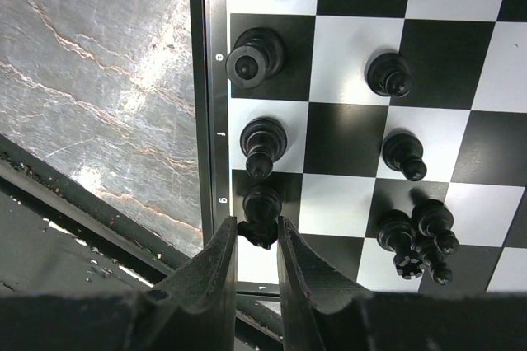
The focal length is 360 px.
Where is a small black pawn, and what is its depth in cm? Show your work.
Location: (433, 219)
Edges: (419, 204), (457, 248)
Size in the image = sqrt((457 - 419)^2 + (248 - 204)^2) = 58 px
Actual size ≈ 2.5 cm
Depth = focal length * actual size / size in the image = 360 * 2.5 / 58 = 15.5 cm
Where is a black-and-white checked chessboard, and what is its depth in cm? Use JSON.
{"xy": [505, 109], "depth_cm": 13.7}
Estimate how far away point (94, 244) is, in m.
0.208
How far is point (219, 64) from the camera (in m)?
0.140
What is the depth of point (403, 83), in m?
0.117
